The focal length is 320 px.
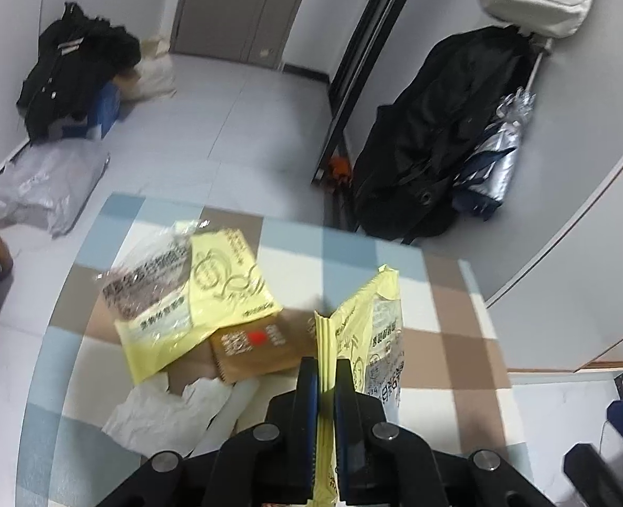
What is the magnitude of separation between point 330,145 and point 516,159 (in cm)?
70.9

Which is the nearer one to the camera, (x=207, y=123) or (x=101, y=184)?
(x=101, y=184)

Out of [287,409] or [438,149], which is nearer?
[287,409]

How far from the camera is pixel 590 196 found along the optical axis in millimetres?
287

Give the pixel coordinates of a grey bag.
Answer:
[39, 188]

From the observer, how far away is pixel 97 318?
20.4 cm

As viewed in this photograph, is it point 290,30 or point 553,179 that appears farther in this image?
point 290,30

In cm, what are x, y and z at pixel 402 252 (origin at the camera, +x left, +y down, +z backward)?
(-10.5, -0.3, -36.4)

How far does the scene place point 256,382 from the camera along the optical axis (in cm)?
21.3

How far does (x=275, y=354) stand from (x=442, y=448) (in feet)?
0.53

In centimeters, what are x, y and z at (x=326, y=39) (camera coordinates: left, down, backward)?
(-9.3, -153.2, -195.0)

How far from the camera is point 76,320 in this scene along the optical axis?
196 mm

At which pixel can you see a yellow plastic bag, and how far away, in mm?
[368, 331], 143 mm

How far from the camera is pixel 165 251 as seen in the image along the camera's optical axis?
236 mm

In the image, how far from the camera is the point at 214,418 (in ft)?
0.60

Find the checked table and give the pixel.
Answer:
(450, 352)

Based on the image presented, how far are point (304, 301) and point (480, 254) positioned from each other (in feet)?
1.14

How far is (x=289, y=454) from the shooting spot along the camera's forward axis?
6.2 cm

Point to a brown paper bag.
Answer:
(255,352)

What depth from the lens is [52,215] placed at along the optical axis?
627 mm

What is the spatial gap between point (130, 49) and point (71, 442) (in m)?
1.22
